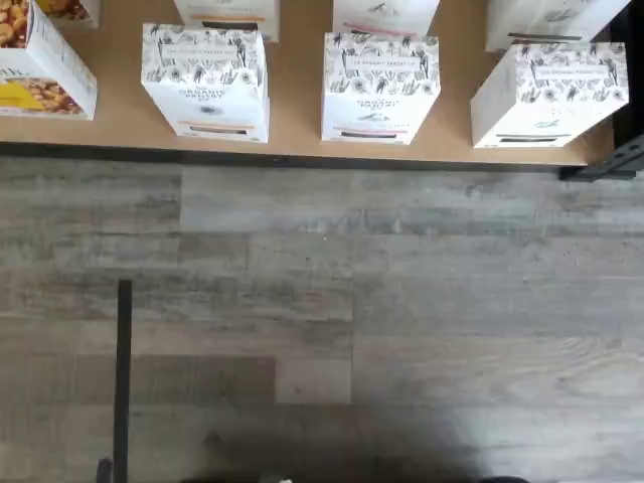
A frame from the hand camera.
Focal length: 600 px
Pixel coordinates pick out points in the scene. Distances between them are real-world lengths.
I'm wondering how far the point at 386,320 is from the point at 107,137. The point at 107,137 and the point at 386,320 are 449 millimeters apart.
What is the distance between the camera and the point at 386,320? The range from the camera to the point at 386,320 is 853 millimeters.
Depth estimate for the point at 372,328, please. The camera sees the point at 372,328 at a depth of 851 millimeters.
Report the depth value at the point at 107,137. Seen from the camera, the point at 107,137 lies at a depth of 799 millimeters.
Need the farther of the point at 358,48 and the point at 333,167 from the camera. Measured from the camera, the farther of the point at 358,48 and the point at 333,167 is the point at 333,167.
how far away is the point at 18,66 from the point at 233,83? The point at 233,83 and the point at 18,66 sit about 228 millimeters from each other.
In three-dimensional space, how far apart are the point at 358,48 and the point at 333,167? The Euclidean distance from the point at 358,48 to the point at 333,167 measures 255 millimeters.
